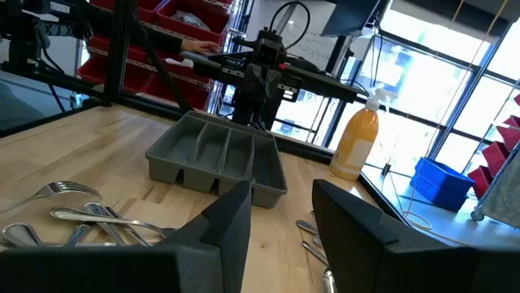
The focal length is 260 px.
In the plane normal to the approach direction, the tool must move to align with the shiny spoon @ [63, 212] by 24.3cm to the left and 12.4cm down.
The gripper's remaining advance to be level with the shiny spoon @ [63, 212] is 16.5cm.
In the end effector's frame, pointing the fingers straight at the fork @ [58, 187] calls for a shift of 27.4cm to the left and 11.2cm down.
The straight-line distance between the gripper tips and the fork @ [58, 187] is 35.9cm.
